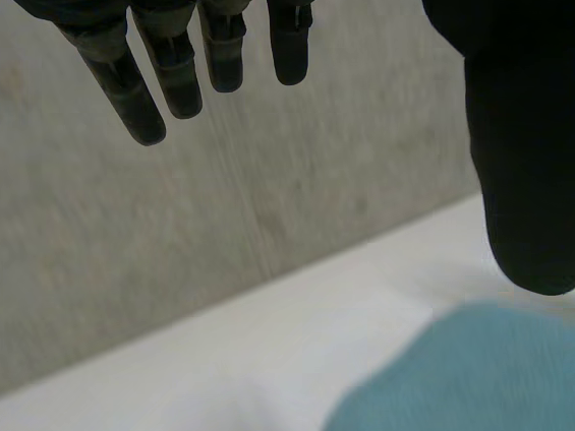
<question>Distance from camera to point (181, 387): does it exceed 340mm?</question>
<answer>yes</answer>
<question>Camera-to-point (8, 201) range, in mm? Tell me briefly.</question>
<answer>Approximately 557mm.</answer>
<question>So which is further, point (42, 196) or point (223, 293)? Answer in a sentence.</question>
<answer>Point (223, 293), it's more distant.</answer>
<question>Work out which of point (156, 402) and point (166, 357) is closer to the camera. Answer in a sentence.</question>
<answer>Point (156, 402) sits closer.</answer>
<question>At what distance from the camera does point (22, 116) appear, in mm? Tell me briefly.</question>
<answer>Roughly 551mm from the viewpoint.</answer>
